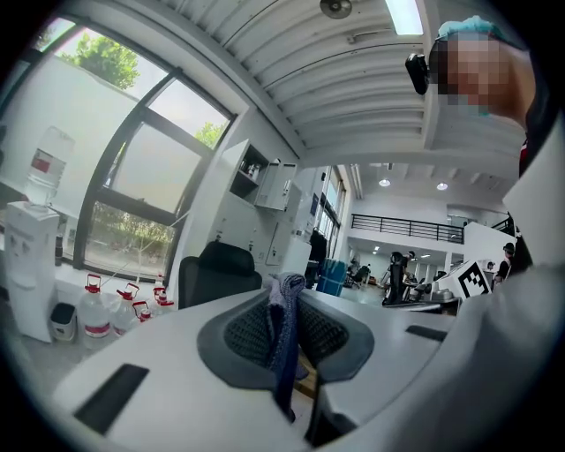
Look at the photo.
The distance from the camera to the point at <158, 229> is 110 centimetres.
Of the two, the point at <186, 193> and the point at <255, 214>, the farther is the point at <186, 193>.
The camera depth at the point at <395, 144> is 132 centimetres.
The estimated distance from the point at <214, 202> to the point at <395, 144> is 224 centimetres.
Seen from the camera, of the point at <276, 266> and the point at <231, 219> the further one is the point at <276, 266>.
distance from the point at <158, 229> to the point at <276, 266> is roughly 131 centimetres
The photo places the point at <214, 202> at a depth of 90 centimetres.
